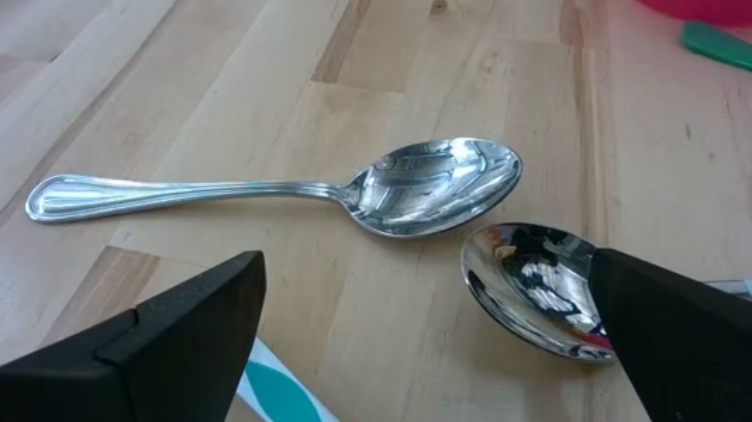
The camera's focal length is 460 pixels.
Are my jaws positioned on the right of the teal-handled spoon near (707,41)? -> nope
Robot gripper question: is the metal spoon near (441,179) more than 0.034 metres from the fingertips in a straight line? -> yep
Measured from the metal spoon near (441,179), is the teal-handled spoon near (707,41) up or down in the camera frame? -> up
Does a forward move of 0.06 metres leave the gripper's fingertips short of the teal-handled spoon near (707,41)? -> yep
